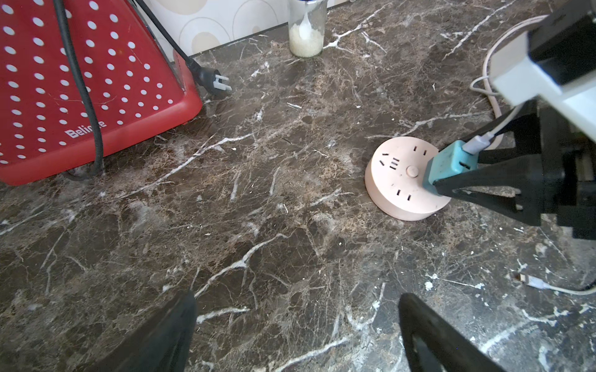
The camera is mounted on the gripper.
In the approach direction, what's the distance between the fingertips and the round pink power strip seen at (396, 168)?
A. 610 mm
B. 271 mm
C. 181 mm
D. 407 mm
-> C
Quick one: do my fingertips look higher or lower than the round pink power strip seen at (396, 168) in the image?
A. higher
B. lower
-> B
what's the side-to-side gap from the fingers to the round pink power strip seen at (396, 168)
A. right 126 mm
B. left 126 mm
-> A
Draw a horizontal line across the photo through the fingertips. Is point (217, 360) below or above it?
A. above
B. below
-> B
